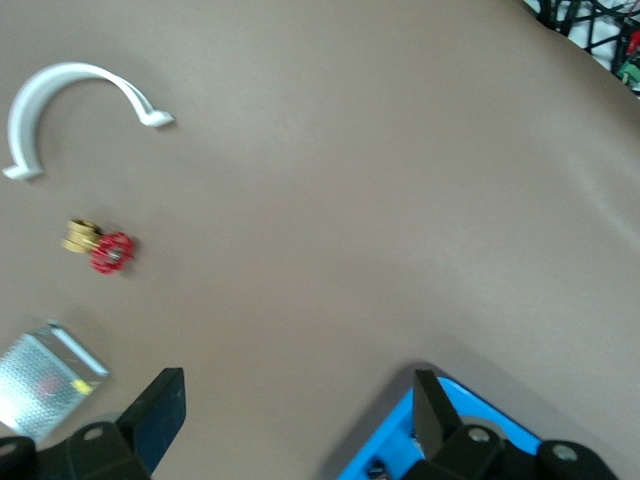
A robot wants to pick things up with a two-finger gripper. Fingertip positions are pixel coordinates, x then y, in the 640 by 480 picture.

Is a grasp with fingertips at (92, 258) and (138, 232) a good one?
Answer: Yes

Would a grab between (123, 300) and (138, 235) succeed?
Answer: No

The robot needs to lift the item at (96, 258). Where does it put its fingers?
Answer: [[109, 280], [125, 221]]

